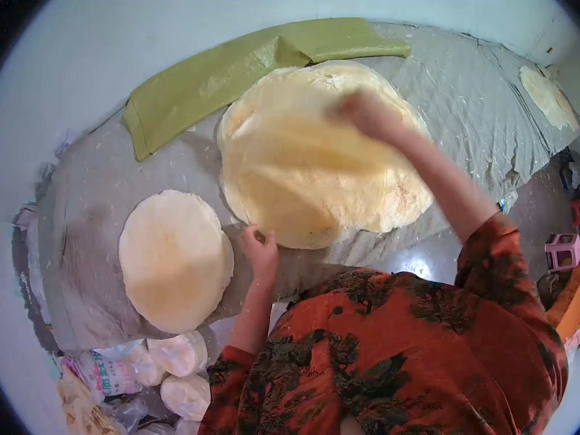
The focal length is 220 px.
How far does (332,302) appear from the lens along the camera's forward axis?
0.937 feet

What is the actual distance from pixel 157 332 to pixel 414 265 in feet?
4.434

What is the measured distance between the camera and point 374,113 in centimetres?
24.9

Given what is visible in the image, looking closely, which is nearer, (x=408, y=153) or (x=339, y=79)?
(x=408, y=153)

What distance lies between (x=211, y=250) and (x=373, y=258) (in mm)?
404

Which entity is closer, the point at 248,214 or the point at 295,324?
the point at 295,324

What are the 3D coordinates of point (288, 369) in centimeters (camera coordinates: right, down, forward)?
(-0.5, 18.2, 22.4)

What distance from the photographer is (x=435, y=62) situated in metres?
0.647

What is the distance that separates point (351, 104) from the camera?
268 millimetres

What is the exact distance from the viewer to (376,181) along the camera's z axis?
0.504 meters

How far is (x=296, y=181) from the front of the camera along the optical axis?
54.0cm

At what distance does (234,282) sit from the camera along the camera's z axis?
517 mm

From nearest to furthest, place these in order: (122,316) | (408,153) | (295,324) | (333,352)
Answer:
(333,352), (408,153), (295,324), (122,316)

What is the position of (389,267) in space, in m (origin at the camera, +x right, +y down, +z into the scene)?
(0.580, 0.287, 1.188)

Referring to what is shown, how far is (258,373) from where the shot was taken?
23.0cm

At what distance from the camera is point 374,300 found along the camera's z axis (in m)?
0.279

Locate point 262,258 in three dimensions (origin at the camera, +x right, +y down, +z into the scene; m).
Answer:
(-0.053, 0.077, 0.418)

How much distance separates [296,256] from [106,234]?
2.150 ft

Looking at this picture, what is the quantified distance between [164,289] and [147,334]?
0.192 metres

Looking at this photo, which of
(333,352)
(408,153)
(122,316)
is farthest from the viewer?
(122,316)

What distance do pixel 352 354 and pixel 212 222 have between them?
444 millimetres

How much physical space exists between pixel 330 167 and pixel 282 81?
326mm
